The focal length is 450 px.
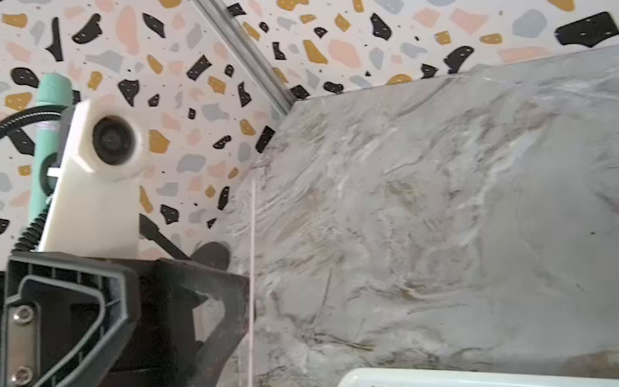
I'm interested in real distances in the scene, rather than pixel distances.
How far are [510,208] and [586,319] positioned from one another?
0.417 ft

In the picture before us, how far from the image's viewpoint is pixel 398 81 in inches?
29.38

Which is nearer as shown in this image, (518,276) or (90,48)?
(518,276)

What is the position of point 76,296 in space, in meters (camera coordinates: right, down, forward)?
(-0.092, 0.038, 0.162)

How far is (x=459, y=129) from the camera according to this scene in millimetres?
568

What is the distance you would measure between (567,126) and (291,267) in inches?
12.96

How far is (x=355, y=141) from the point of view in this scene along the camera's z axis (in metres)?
0.687

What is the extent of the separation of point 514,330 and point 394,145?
30.1cm

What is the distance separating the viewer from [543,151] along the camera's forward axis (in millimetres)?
473

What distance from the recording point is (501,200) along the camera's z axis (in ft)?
1.522

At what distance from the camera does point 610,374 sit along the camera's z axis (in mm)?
318

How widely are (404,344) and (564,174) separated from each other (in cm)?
20.5

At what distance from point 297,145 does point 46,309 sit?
65.2 cm

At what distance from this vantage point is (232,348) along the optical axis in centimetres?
16.1

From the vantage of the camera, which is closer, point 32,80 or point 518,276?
point 518,276

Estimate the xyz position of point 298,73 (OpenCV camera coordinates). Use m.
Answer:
(-0.028, -0.208, 0.864)

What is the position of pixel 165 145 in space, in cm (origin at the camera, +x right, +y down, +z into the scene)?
(-27.0, -8.0, 80.1)

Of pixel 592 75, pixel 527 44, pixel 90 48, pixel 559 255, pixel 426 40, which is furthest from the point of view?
pixel 90 48

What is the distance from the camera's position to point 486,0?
1.892 feet

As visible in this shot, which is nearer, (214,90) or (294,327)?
(294,327)

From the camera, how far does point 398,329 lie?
1.421 feet

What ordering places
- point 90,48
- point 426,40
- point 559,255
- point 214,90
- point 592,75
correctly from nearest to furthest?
1. point 559,255
2. point 592,75
3. point 426,40
4. point 90,48
5. point 214,90

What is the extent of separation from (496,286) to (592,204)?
0.324 ft
